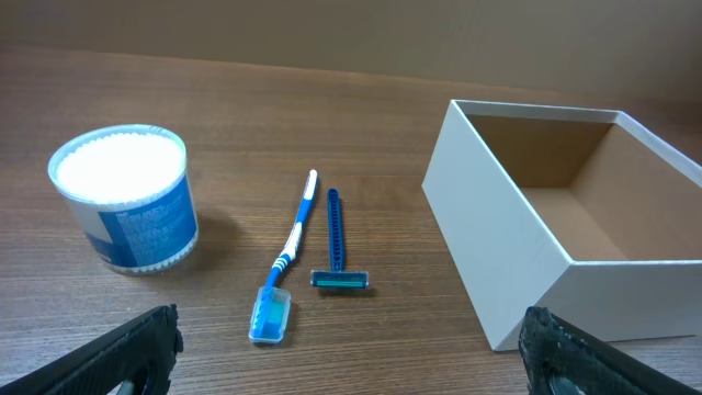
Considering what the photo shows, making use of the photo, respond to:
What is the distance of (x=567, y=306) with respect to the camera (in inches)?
8.81

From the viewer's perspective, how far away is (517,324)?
9.25 inches

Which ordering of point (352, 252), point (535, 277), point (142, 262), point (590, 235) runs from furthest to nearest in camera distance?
point (590, 235) > point (352, 252) > point (142, 262) > point (535, 277)

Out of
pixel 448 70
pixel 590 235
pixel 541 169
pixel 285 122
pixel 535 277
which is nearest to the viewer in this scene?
pixel 535 277

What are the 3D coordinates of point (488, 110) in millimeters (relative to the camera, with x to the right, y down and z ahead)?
(128, -83, 333)

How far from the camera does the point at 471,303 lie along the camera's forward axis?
0.940 ft

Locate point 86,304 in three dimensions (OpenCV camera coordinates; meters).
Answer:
(-0.183, 0.073, 0.243)

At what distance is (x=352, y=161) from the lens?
0.407m

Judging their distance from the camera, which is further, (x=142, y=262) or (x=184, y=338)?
(x=142, y=262)

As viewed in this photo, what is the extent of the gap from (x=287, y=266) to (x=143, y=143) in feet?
0.463

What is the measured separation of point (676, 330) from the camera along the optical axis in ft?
0.904

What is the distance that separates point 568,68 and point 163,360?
2.470ft

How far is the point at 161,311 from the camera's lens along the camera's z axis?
0.089 metres

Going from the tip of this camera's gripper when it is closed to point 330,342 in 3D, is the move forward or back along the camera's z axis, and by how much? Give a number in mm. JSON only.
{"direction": "forward", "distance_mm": 151}

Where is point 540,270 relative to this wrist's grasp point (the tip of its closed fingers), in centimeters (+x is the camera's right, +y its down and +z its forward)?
(11.5, 1.0, 11.9)

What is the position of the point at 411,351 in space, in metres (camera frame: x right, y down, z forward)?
(0.042, 0.107, 0.249)

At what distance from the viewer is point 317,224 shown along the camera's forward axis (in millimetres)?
327

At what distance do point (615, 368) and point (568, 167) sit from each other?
39.4 cm

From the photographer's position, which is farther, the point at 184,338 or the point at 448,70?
the point at 448,70

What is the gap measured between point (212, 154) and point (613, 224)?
0.427 meters

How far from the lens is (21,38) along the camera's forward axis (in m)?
0.512

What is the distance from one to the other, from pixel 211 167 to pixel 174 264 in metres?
0.125

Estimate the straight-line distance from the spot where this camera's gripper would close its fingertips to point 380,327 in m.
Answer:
0.176

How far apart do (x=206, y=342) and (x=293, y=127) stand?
0.280m

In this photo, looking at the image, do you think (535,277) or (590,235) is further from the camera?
(590,235)

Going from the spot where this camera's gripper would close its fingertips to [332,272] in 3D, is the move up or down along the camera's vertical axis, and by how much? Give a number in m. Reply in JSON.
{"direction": "down", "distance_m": 0.022}

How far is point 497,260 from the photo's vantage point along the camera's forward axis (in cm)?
25.8
